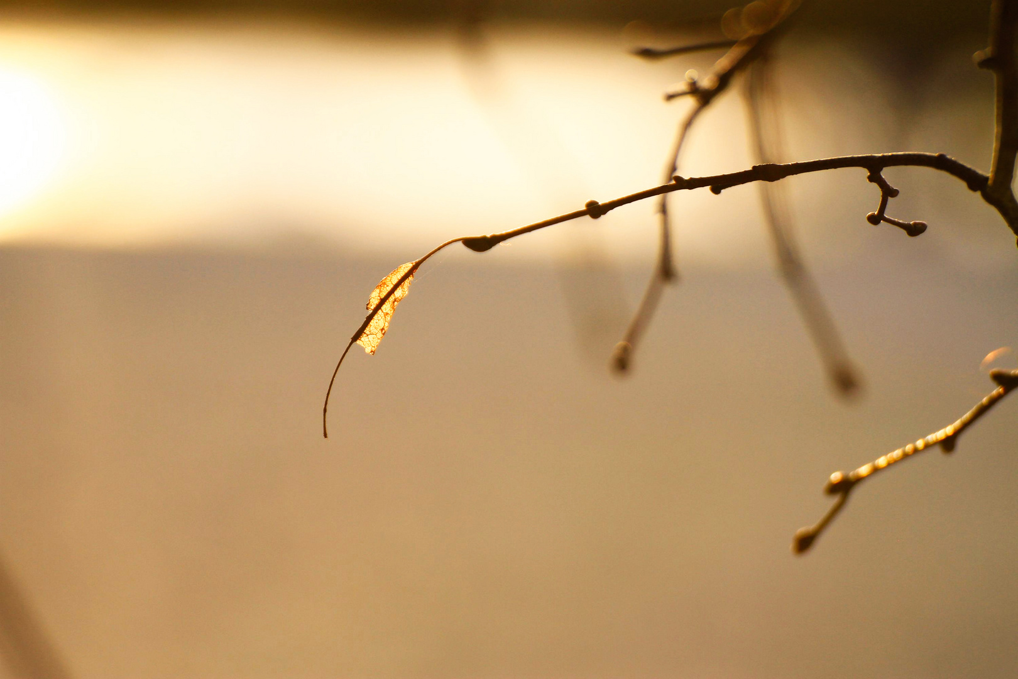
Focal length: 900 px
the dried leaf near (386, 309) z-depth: 19 centimeters.
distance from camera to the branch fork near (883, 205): 21 centimeters.
